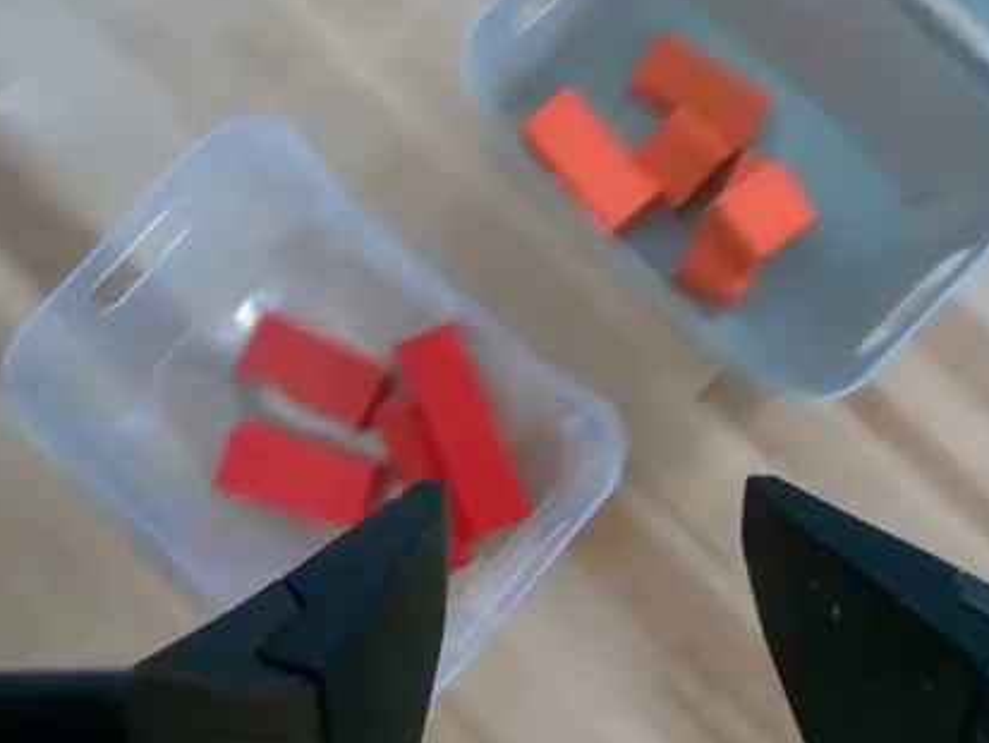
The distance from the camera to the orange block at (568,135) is 13 inches.
